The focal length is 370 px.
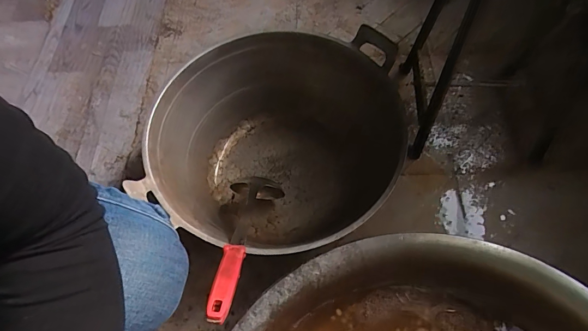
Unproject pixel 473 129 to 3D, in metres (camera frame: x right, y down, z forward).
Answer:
(0.349, -0.070, 0.719)

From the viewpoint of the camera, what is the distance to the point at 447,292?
51.7 cm

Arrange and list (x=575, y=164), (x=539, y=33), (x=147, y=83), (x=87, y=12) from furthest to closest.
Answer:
(x=87, y=12), (x=147, y=83), (x=575, y=164), (x=539, y=33)

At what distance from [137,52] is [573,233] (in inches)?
38.94

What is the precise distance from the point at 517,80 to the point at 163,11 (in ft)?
2.82

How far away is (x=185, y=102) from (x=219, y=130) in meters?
0.10

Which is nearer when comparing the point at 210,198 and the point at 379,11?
the point at 210,198

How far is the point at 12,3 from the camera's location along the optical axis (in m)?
1.04

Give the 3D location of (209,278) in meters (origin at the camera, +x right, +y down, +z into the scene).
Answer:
(-0.144, 0.192, 0.630)

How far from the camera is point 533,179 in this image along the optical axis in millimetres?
652

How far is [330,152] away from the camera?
2.477ft

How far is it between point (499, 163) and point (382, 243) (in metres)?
0.35

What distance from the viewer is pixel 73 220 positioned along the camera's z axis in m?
0.27

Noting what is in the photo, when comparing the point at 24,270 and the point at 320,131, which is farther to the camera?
the point at 320,131

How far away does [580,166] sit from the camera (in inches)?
24.69

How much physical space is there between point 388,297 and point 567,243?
0.34 m

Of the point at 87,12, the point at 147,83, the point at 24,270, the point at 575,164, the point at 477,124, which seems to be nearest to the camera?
the point at 24,270

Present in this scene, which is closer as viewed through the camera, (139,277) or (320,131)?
(139,277)

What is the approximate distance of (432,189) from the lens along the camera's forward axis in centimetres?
69.6

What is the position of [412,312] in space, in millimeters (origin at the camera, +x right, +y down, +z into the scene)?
(170, 212, 534)

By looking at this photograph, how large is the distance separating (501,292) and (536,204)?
247mm

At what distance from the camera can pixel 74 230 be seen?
0.27 meters

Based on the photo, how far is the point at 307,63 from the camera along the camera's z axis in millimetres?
680
